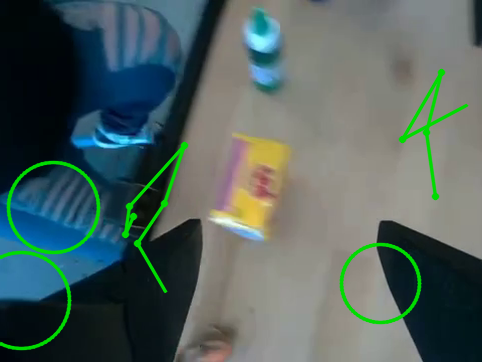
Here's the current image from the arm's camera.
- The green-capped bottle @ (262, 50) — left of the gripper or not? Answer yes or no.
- Yes.
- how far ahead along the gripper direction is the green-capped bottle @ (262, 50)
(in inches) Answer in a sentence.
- The green-capped bottle @ (262, 50) lies ahead of the gripper tips, along the gripper axis, by 8.7 inches.
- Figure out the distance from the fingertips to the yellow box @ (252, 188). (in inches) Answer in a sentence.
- The straight-line distance between the gripper tips and the yellow box @ (252, 188) is 4.8 inches.
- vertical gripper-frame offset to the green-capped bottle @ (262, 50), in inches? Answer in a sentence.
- Relative to where the jaws point in the wrist view, the green-capped bottle @ (262, 50) is 2.4 inches up.
